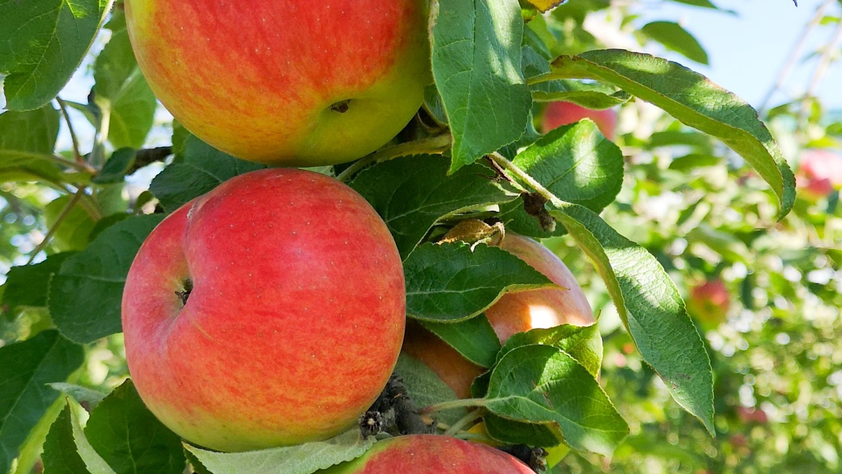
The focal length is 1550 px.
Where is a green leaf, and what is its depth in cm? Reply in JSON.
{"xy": [690, 108], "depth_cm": 40.6}
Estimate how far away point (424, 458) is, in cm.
41.0
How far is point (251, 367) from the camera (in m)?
0.393
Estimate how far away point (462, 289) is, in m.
0.427
